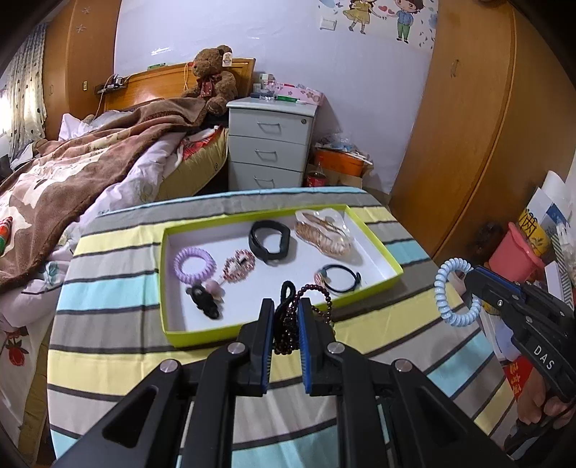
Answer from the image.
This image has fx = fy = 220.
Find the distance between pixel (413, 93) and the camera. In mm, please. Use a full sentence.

In this image, the depth of pixel (413, 93) is roughly 949 mm.

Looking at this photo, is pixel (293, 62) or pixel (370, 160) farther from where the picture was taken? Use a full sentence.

In this photo, of pixel (293, 62) and pixel (370, 160), the more distant one is pixel (370, 160).

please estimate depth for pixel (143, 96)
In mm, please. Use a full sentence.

Measured from the camera, pixel (143, 96) is 1161 mm away.

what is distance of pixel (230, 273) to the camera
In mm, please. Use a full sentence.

The camera sees pixel (230, 273) at a depth of 250 mm.

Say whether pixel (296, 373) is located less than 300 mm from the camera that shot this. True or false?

True

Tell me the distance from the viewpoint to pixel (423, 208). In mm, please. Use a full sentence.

Looking through the camera, pixel (423, 208) is about 891 mm away.

